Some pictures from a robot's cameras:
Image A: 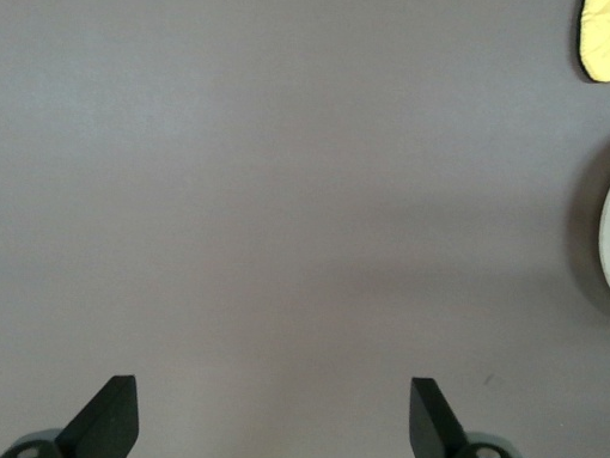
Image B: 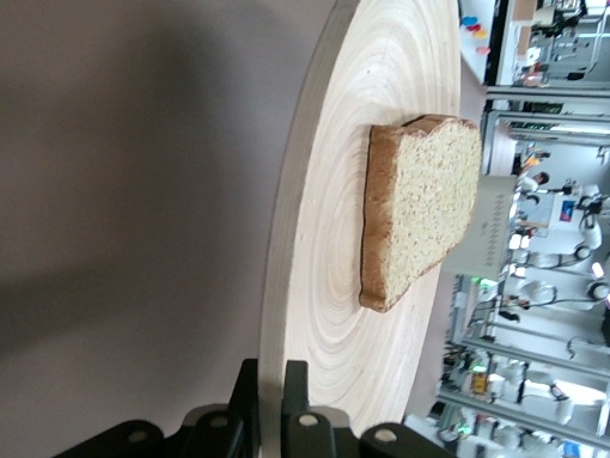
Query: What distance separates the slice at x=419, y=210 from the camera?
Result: Around 0.262 meters
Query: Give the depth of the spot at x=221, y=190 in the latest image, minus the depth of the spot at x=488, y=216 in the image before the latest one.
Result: -0.276 meters
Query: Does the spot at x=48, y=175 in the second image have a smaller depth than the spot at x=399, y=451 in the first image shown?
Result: Yep
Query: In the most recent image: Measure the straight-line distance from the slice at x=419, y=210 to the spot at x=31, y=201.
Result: Around 0.196 meters
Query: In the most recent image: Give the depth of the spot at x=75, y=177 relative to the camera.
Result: Around 0.228 meters
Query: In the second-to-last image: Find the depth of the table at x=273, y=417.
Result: Around 0.644 meters
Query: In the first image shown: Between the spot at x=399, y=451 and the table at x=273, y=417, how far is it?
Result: Around 0.190 meters
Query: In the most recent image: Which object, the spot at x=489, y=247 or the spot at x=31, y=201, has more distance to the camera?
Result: The spot at x=489, y=247
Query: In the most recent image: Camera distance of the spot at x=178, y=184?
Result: Around 0.297 meters
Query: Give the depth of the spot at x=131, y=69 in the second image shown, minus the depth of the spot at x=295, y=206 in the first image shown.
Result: -0.345 meters
